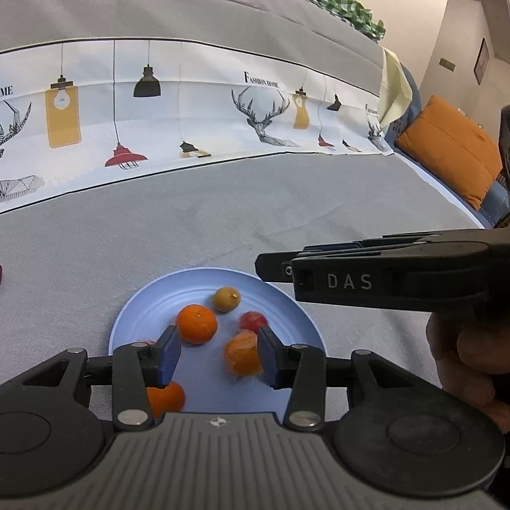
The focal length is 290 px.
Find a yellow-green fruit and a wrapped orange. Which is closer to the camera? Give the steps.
Yellow-green fruit: at (226, 299), depth ≈ 28.5 cm
Wrapped orange: at (243, 353), depth ≈ 22.6 cm
Depths: 22.6 < 28.5
Answer: wrapped orange
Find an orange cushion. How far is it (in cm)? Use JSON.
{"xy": [453, 149], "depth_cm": 93.2}
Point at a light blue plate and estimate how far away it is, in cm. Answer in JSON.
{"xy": [268, 290], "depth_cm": 30.6}
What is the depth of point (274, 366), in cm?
10.2
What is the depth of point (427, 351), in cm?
30.6
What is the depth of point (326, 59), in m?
0.676
